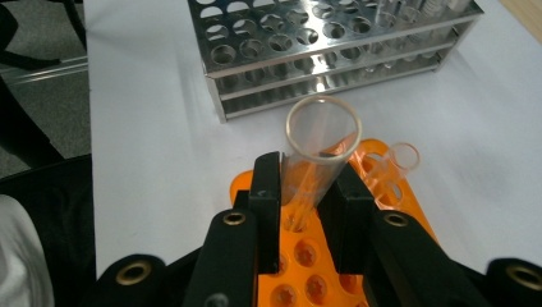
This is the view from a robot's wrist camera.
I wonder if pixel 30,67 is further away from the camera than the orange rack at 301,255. yes
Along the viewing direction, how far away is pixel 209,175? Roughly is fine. approx. 0.25 metres
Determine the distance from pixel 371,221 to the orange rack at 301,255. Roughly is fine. approx. 0.12 metres
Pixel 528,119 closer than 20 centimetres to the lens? no
